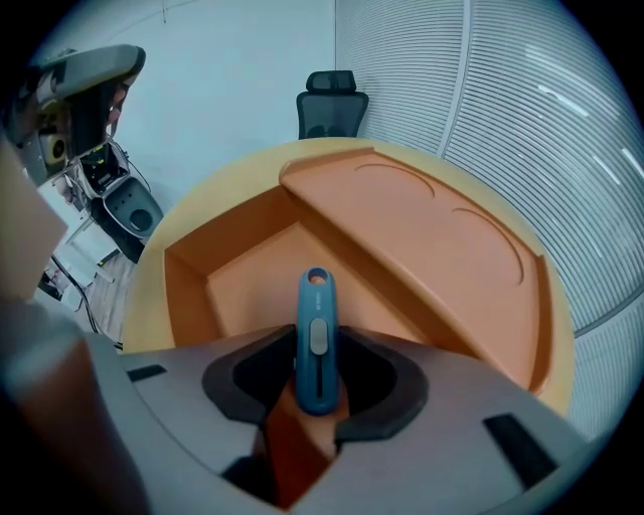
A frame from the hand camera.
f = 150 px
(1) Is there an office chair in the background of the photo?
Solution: Yes, an office chair with a headrest is visible in the background.
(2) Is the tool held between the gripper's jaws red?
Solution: No, it is blue.
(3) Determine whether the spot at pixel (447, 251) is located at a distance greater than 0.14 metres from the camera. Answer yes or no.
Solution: no
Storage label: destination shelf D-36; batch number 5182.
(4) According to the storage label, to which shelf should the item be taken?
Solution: Shelf D-36.
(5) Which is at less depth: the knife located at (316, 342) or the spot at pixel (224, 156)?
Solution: the knife located at (316, 342)
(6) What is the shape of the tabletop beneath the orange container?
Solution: The tabletop is round.
